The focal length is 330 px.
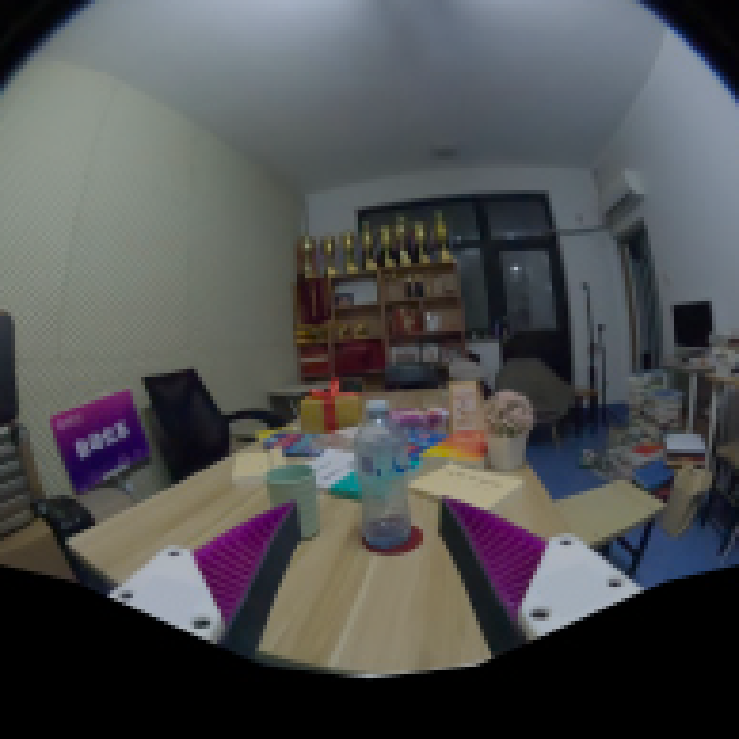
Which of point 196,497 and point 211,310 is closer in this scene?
point 196,497

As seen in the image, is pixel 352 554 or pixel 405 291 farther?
pixel 405 291

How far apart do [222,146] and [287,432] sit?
2.77m

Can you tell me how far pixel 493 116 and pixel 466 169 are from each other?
1.14 metres

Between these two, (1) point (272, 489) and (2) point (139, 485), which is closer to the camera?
(1) point (272, 489)

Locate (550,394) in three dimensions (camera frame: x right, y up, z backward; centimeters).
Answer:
(163.3, -21.8, -268.9)

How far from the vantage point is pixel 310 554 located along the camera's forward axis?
0.43 m

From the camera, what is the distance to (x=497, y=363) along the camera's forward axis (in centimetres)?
349.9

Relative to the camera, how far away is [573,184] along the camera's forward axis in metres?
3.08

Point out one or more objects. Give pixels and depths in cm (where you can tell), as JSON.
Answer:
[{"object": "cup", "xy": [295, 500]}, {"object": "wooden table", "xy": [371, 607], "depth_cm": 30.7}]

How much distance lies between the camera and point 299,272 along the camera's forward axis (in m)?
3.81

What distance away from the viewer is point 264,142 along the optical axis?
8.215 feet

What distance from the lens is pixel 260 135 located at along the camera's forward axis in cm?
235.9

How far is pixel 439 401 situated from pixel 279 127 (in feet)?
8.86

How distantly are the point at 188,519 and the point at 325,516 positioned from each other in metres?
0.27

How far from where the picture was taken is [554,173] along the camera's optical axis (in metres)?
3.12

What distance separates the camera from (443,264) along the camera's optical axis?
331.1 centimetres

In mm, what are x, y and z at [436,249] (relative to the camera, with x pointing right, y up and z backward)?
(719, 1304, -3402)
